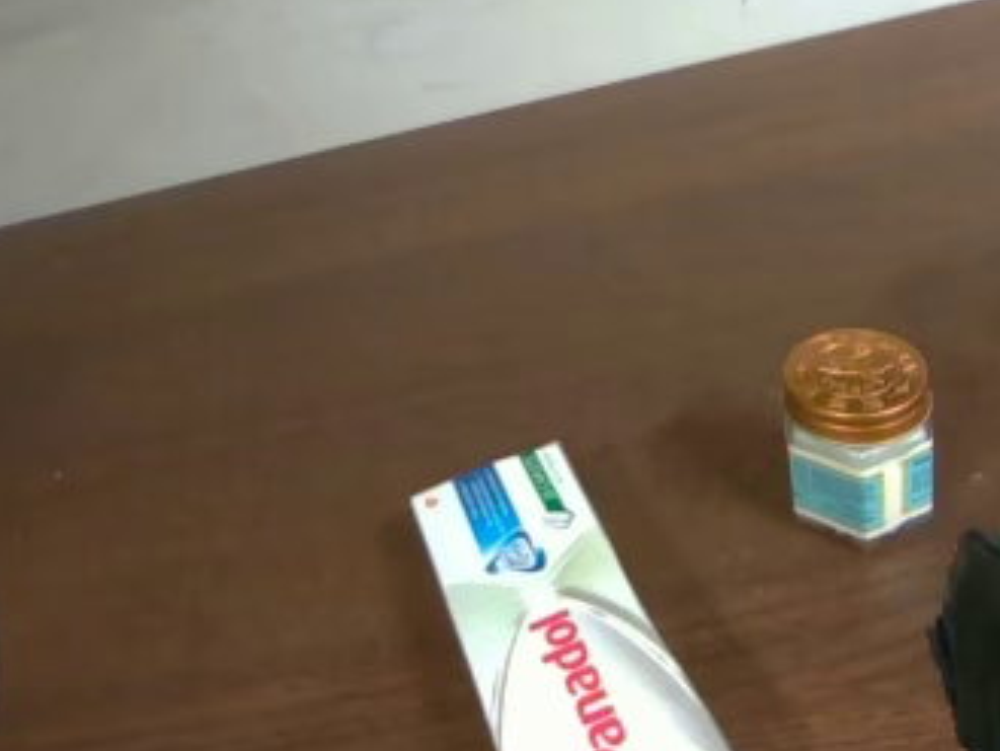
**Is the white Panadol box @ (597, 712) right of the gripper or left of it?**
right

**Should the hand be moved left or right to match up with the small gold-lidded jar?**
right

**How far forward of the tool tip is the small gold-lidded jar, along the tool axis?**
16.2 centimetres

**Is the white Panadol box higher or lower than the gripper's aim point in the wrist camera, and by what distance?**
13.1 centimetres down

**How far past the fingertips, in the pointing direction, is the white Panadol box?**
9.0 centimetres

